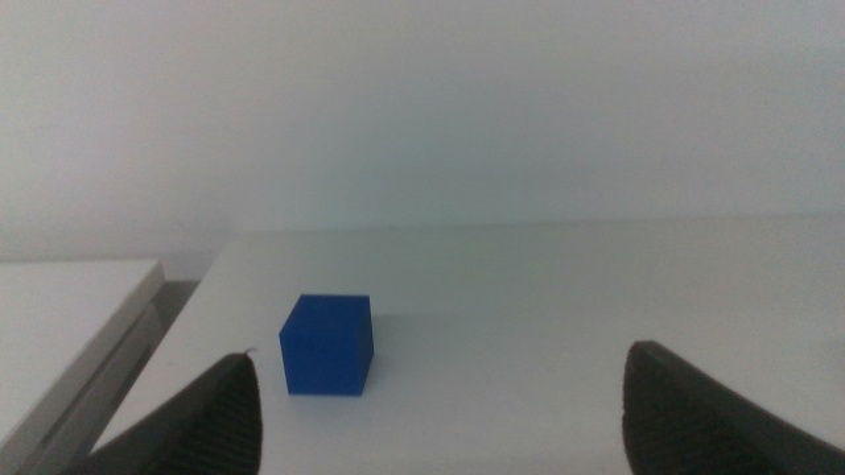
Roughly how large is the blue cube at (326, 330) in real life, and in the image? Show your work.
Physical size: about 6.9 cm
Endpoints: (326, 294), (326, 395)
Size in pixels = 395 - 294 = 101 px
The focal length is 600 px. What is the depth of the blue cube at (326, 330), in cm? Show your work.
Depth = focal length * physical size / size in pixels = 600 * 6.9 / 101 = 41.0 cm
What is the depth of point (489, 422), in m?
0.383
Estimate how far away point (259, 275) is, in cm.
57.3
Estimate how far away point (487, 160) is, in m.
0.611
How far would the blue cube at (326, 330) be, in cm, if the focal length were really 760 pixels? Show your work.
Depth = focal length * physical size / size in pixels = 760 * 6.9 / 101 = 51.9 cm
